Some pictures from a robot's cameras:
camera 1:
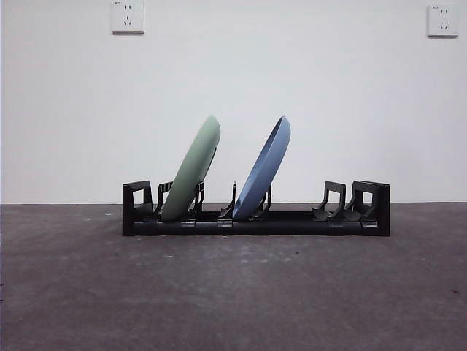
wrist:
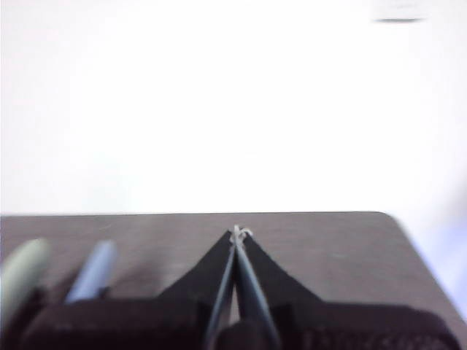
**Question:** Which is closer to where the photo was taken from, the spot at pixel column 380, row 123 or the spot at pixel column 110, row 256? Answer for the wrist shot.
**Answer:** The spot at pixel column 110, row 256

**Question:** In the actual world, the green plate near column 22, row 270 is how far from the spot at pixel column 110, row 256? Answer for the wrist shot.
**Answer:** 0.117 m

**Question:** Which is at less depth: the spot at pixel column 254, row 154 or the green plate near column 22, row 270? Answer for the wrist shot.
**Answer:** The green plate near column 22, row 270

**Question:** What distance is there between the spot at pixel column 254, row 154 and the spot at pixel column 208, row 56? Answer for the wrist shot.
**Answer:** 0.245 m

